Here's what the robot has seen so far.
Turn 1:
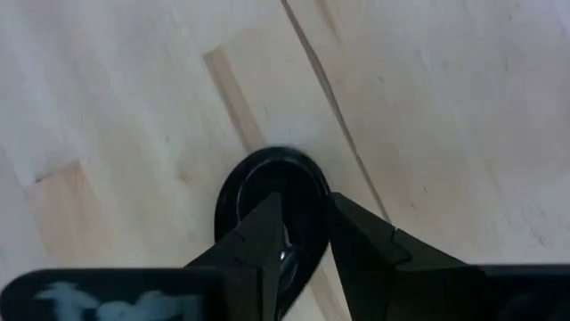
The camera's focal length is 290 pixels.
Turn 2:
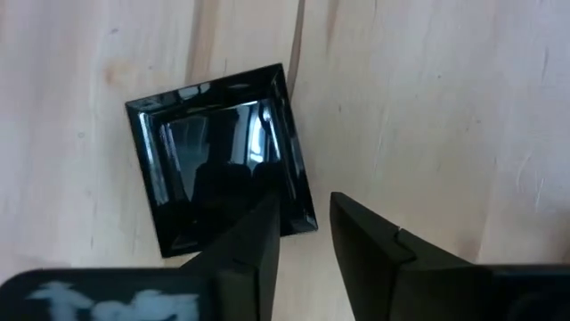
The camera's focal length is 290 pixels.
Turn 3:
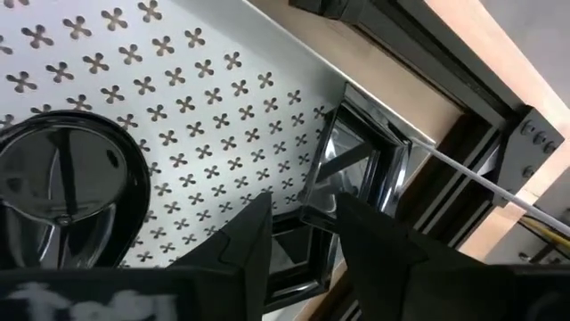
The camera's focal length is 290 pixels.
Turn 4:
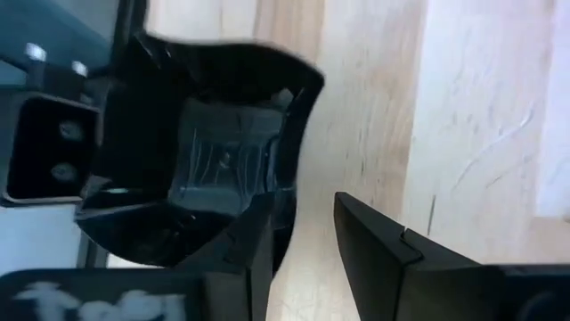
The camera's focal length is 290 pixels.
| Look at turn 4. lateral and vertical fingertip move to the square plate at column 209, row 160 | 4.6 centimetres to the left, then 0.6 centimetres up |
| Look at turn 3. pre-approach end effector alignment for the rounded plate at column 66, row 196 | 8.8 centimetres to the left, then 0.7 centimetres up |
